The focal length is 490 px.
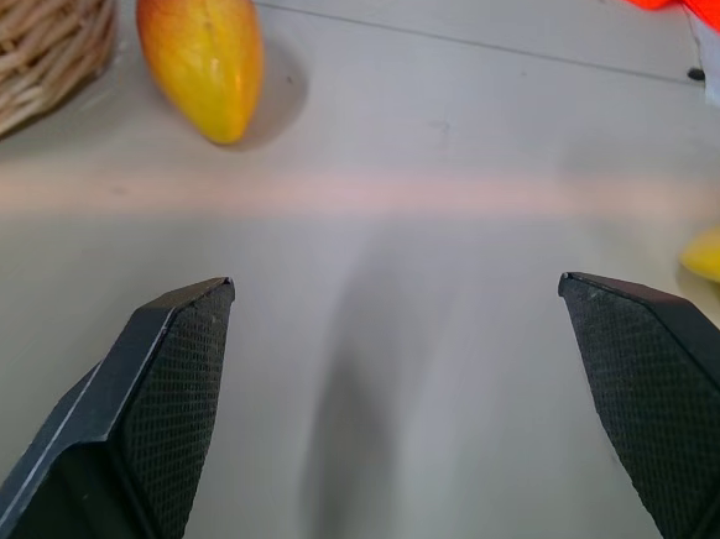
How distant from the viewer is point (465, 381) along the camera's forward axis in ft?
0.502

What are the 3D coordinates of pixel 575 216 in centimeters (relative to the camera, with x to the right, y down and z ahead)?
(9.2, -2.2, 20.8)

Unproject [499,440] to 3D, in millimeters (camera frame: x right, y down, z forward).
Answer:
(40, 50, 141)

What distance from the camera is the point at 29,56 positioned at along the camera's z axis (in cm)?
17.5

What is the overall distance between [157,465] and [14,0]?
0.180m

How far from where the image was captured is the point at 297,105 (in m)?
0.236

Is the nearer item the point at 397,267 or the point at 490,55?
the point at 397,267

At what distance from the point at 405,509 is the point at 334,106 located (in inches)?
7.21

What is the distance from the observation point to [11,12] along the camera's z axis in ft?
0.542

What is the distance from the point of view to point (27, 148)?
0.196m

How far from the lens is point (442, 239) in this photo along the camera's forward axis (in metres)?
0.192

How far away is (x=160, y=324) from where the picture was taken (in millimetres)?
71

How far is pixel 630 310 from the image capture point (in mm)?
79

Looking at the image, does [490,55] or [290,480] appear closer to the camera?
[290,480]

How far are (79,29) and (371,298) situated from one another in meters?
0.160

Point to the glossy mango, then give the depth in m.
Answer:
[201, 53], 0.181 m

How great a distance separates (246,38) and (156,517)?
0.180 metres

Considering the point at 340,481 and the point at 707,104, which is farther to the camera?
the point at 707,104
